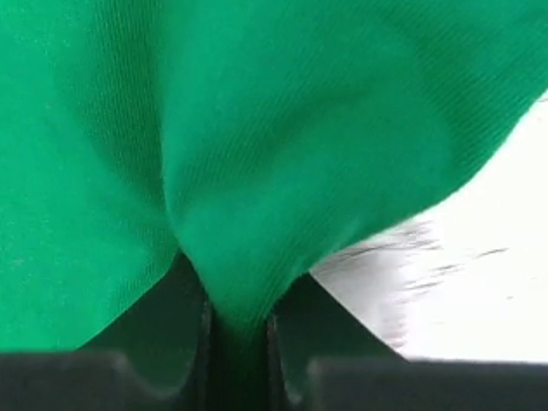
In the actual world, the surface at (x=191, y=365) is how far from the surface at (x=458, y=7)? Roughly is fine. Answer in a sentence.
My estimate is 7cm.
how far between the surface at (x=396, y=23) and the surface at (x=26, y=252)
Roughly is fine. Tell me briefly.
~11cm
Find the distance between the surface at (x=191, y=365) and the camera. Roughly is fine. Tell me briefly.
Roughly 7cm.
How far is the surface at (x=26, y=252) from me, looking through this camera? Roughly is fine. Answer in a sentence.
That's 17cm.
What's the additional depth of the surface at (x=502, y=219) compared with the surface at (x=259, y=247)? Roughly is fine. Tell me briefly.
by 10cm
